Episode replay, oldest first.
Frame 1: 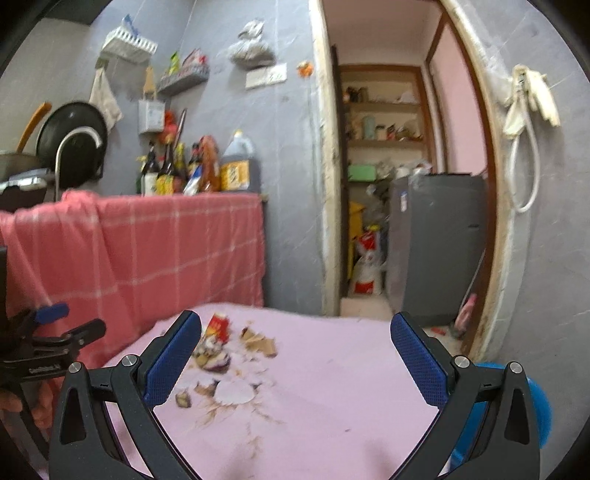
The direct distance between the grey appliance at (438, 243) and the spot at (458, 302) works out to 15.0 inches.
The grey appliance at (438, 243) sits 38.7 inches from the camera.
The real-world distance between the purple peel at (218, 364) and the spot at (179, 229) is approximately 10.5 inches.
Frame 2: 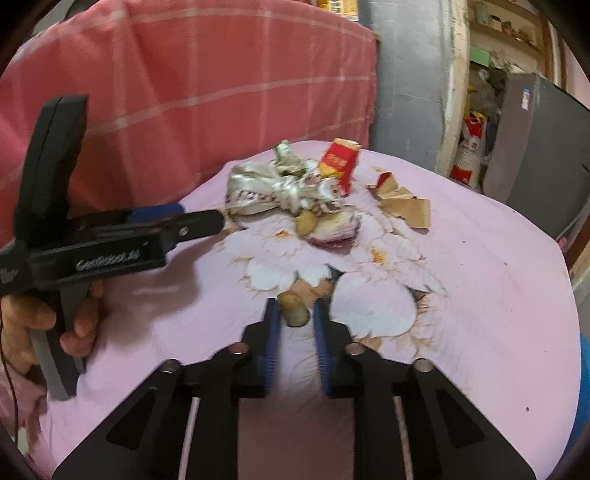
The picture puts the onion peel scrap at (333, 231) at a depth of 6.1 inches.
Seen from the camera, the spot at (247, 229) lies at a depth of 6.8 inches.
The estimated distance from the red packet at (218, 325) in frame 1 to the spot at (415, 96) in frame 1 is 92.1 inches.
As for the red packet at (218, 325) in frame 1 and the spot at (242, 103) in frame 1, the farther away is the spot at (242, 103) in frame 1.
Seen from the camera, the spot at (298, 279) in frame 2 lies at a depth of 5.4 inches.
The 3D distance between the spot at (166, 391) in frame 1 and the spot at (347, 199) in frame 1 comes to 62.3 inches.
